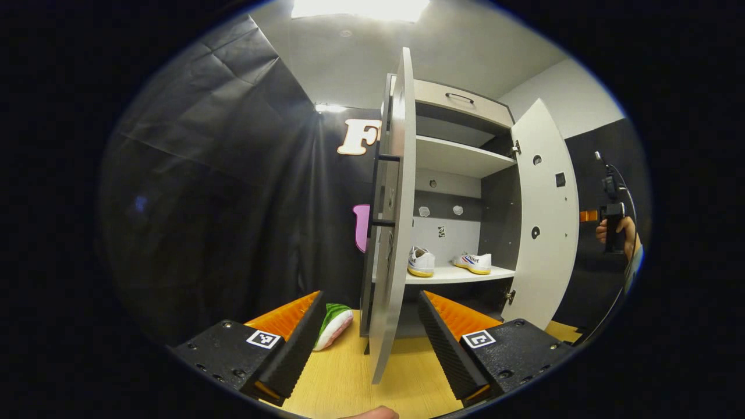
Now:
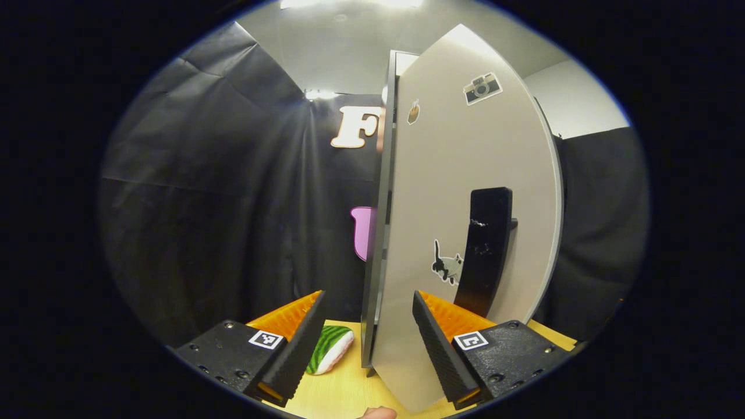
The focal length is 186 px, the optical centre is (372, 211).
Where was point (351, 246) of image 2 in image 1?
[352, 239]
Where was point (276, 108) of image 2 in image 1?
[292, 116]
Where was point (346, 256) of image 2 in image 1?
[346, 250]
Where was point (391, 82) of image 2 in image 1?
[386, 100]
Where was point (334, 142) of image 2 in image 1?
[340, 149]
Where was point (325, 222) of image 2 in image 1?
[330, 218]
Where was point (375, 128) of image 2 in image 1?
[375, 138]
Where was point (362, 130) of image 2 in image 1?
[364, 140]
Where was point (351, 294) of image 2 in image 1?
[350, 286]
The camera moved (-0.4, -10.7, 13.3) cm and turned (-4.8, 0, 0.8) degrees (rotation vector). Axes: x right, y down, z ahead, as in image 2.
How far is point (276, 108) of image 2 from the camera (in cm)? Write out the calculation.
Same point in image 1: (292, 116)
Lens distortion: too large to triangulate
Depth by eye ≈ 63.5 cm
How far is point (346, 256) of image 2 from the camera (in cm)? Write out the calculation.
Same point in image 1: (346, 250)
Lens distortion: too large to triangulate
Depth by eye ≈ 93.1 cm
